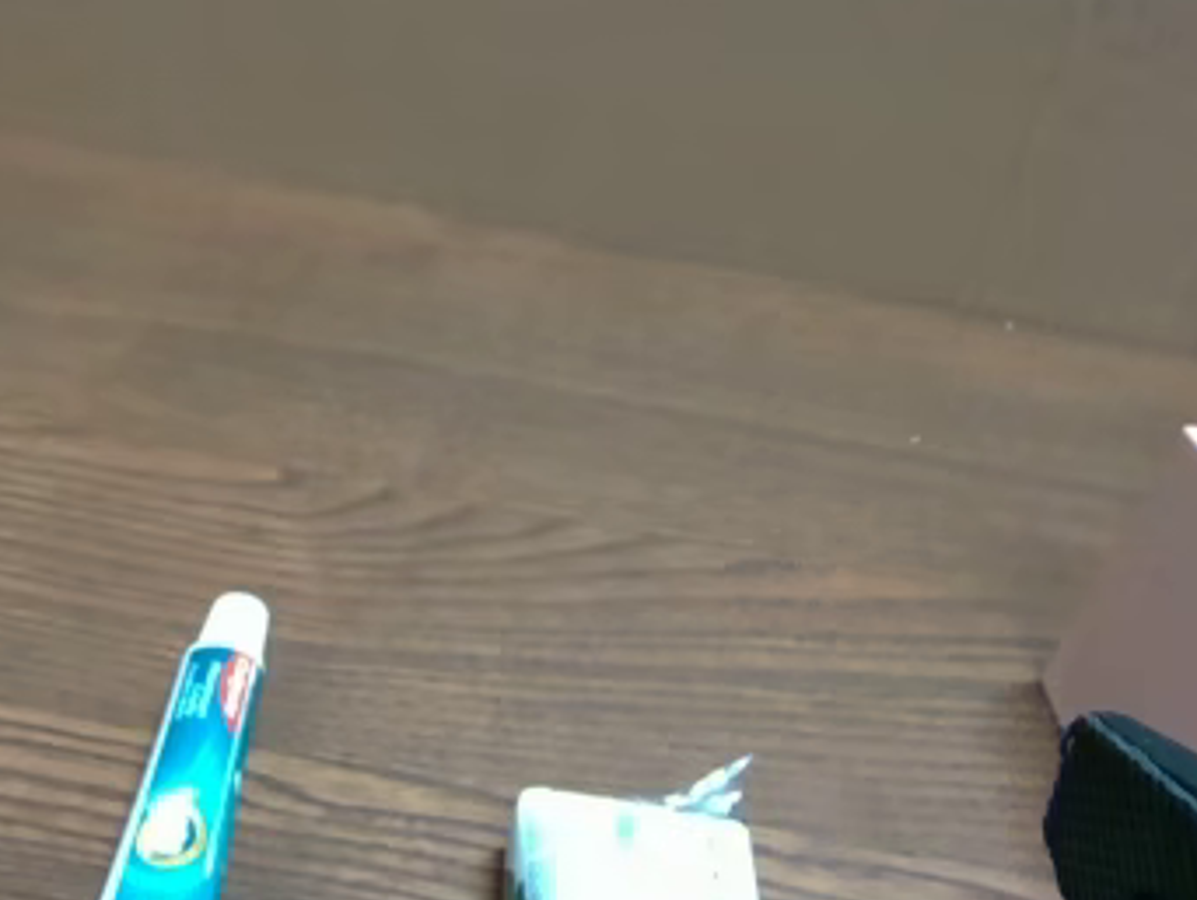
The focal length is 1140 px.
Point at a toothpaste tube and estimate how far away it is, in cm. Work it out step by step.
Pixel: (215, 709)
Edge pixels: (144, 779), (233, 811)
Span in pixels = √((233 − 144)² + (811 − 779)²) = 95 px
Physical span ≈ 2.3 cm
Distance = focal length × physical span ÷ span in pixels = 1140 × 2.3 ÷ 95 = 27.6 cm
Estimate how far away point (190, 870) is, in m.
0.25
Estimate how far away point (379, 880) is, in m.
0.27
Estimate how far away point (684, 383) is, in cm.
50.9
